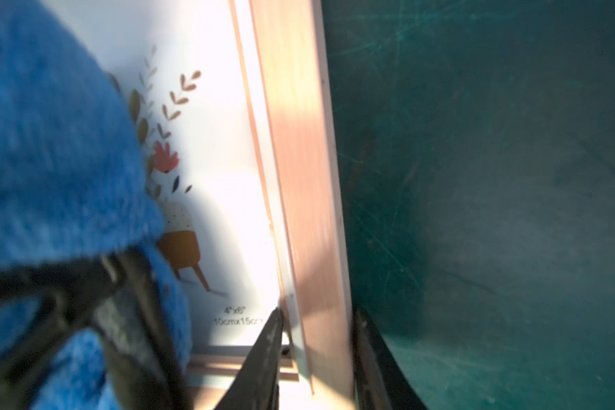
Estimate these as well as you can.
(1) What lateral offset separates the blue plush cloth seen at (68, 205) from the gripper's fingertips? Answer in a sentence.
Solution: The arm's lateral step to align the jaws with the blue plush cloth is 0.06 m left.
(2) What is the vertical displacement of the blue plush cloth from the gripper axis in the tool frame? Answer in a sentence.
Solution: Measured in the wrist cam image, the blue plush cloth's vertical distance from the end effector's aim line is 0.06 m up.
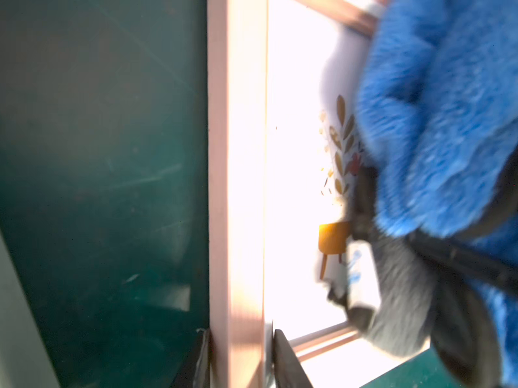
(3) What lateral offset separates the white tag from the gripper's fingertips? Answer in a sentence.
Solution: The arm's lateral step to align the jaws with the white tag is 0.05 m right.
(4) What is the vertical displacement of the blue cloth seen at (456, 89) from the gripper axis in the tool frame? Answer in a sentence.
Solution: Measured in the wrist cam image, the blue cloth seen at (456, 89)'s vertical distance from the end effector's aim line is 0.09 m up.
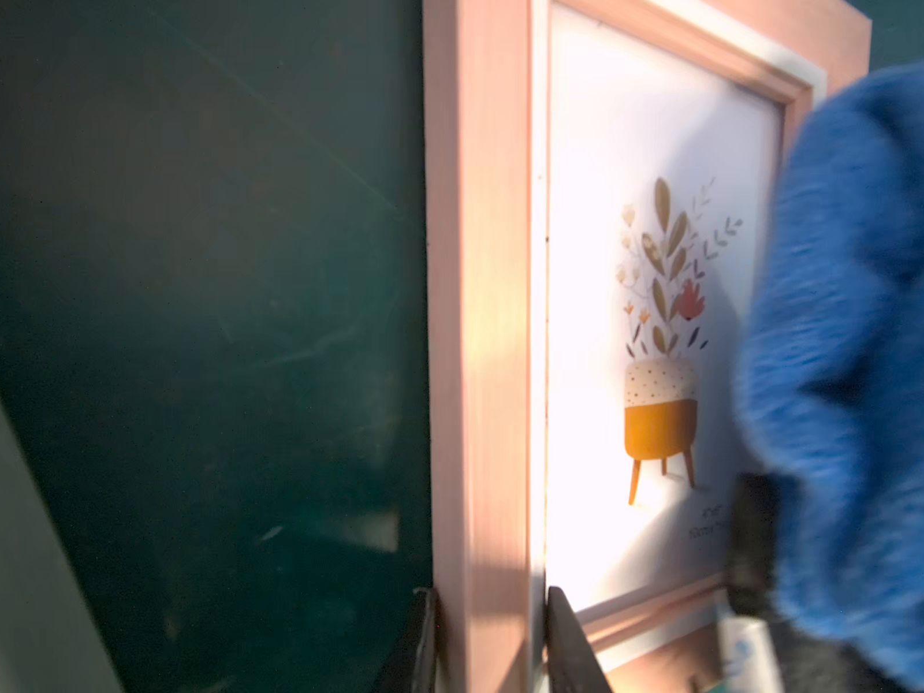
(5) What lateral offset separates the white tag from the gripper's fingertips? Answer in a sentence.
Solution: The arm's lateral step to align the jaws with the white tag is 0.07 m right.
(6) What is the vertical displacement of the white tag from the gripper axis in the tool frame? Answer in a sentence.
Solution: Measured in the wrist cam image, the white tag's vertical distance from the end effector's aim line is 0.03 m down.
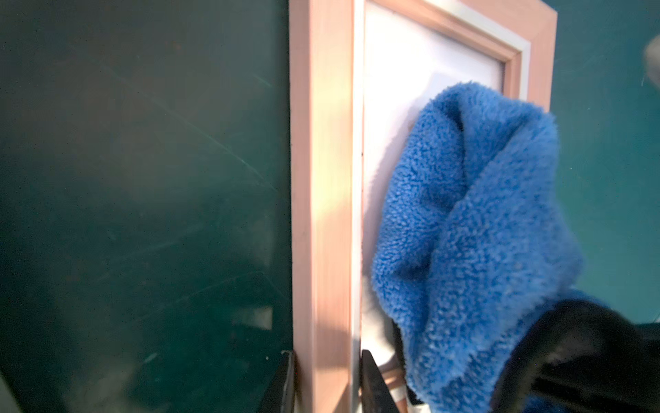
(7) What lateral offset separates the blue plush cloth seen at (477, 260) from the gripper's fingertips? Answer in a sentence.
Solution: The arm's lateral step to align the jaws with the blue plush cloth is 0.05 m right.
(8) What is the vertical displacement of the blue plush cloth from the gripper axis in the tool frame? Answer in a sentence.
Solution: Measured in the wrist cam image, the blue plush cloth's vertical distance from the end effector's aim line is 0.04 m up.
